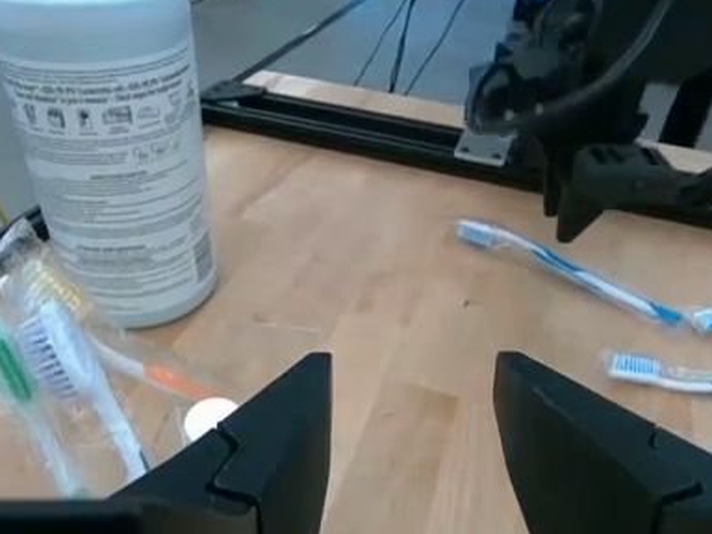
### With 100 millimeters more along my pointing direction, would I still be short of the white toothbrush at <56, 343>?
no

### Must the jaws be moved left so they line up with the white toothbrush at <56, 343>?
yes

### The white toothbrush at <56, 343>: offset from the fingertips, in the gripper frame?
96 millimeters left, 24 millimeters down and 57 millimeters forward

